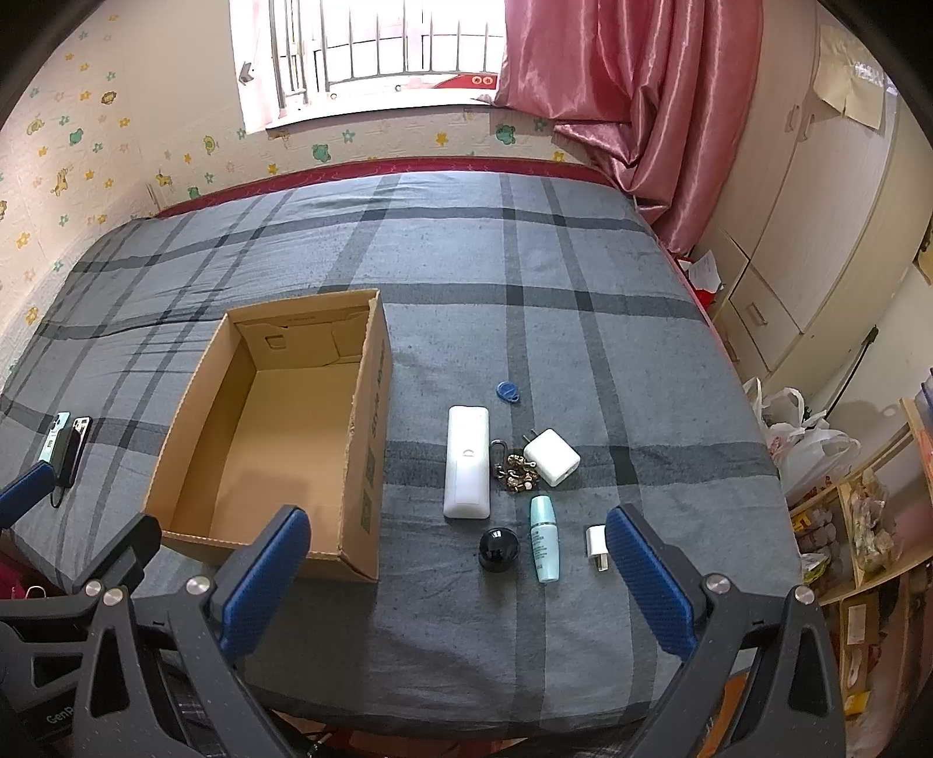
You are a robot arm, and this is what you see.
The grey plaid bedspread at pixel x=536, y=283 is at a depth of 0.578 m.
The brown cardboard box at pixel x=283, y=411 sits 0.428 m from the camera.
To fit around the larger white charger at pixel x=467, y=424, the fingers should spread 0.044 m.
